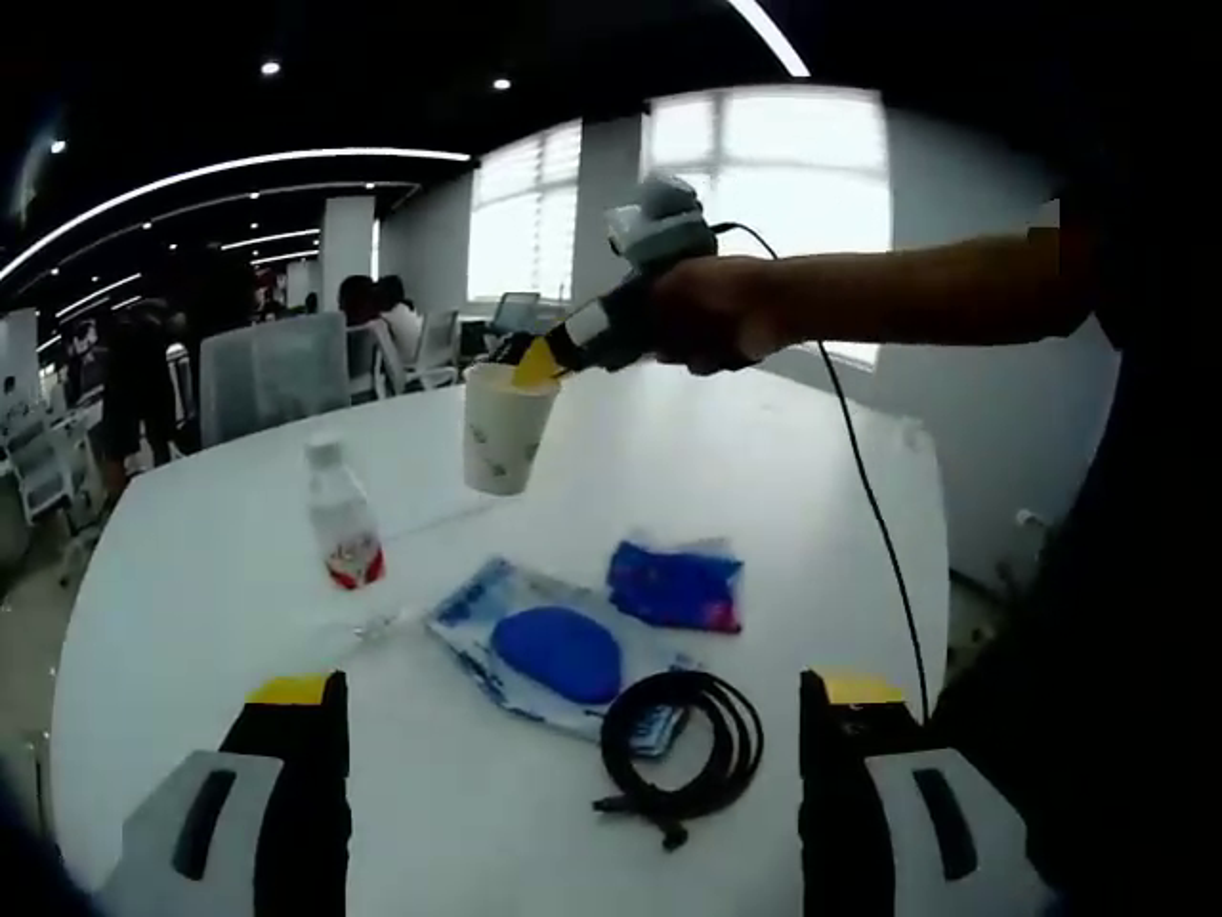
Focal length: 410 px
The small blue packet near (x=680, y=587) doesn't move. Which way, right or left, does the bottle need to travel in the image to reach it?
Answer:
right
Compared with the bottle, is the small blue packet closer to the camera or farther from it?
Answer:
farther
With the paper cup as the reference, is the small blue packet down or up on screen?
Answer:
down
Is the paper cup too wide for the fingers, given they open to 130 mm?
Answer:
nope
